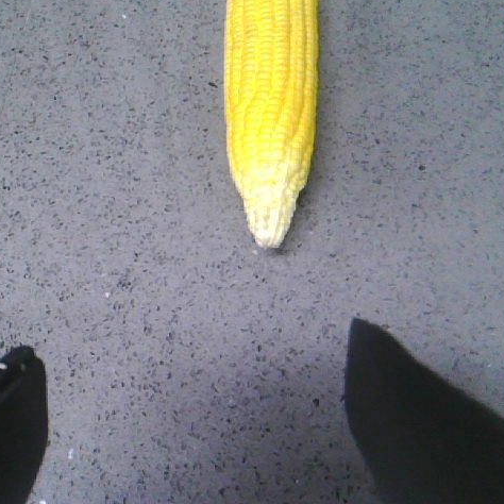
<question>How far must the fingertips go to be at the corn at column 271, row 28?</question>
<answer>21.3 cm.</answer>
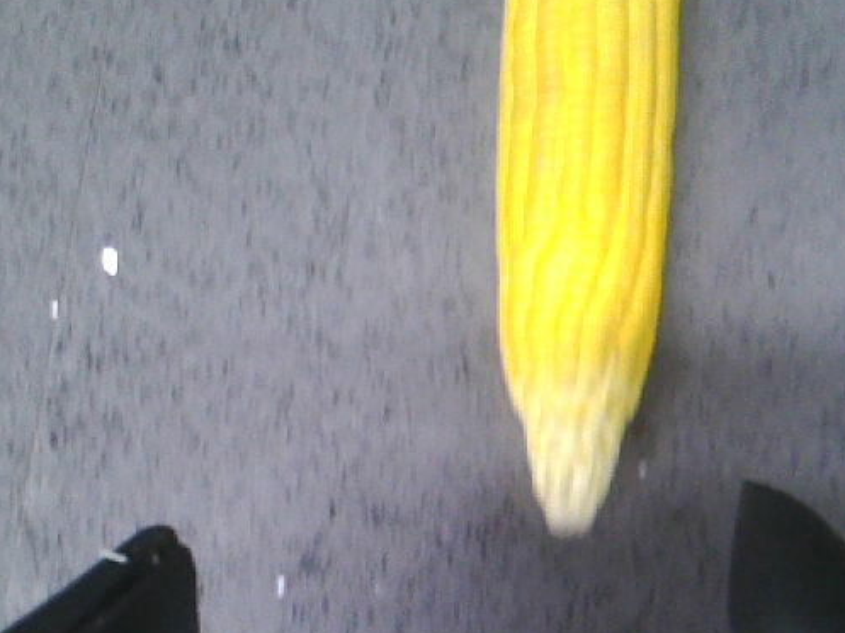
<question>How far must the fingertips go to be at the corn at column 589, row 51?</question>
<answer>16.2 cm.</answer>
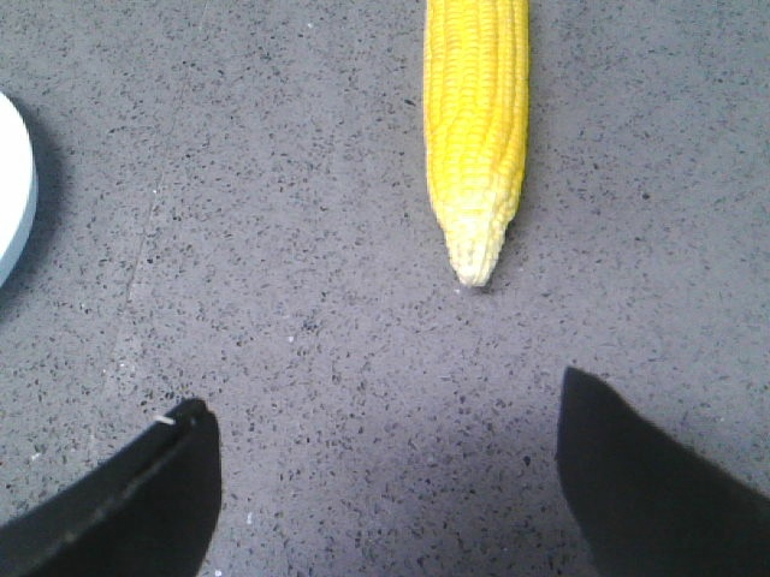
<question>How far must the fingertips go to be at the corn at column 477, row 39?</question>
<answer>21.4 cm.</answer>
